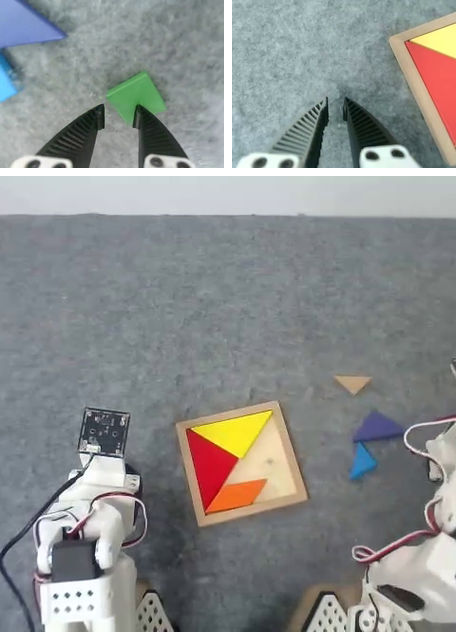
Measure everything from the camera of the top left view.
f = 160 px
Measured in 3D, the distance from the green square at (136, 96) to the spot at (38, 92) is 76 millimeters.
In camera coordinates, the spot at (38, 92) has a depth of 125 millimeters.
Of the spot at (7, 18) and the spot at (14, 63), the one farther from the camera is the spot at (14, 63).
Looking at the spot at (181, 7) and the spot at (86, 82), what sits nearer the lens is the spot at (181, 7).
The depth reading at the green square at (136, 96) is 117 millimeters.
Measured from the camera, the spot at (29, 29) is 97 millimeters away.
